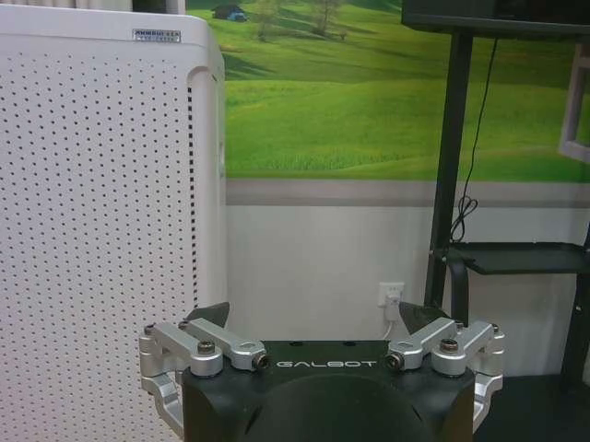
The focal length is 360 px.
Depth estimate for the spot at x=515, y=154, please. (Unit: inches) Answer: 44.8
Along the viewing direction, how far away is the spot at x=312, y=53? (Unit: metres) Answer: 1.037
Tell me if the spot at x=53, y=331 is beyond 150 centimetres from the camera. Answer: No.
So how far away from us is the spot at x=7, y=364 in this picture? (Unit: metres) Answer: 0.617
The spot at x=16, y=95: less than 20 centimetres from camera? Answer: No.
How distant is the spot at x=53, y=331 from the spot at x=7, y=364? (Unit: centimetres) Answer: 10.2
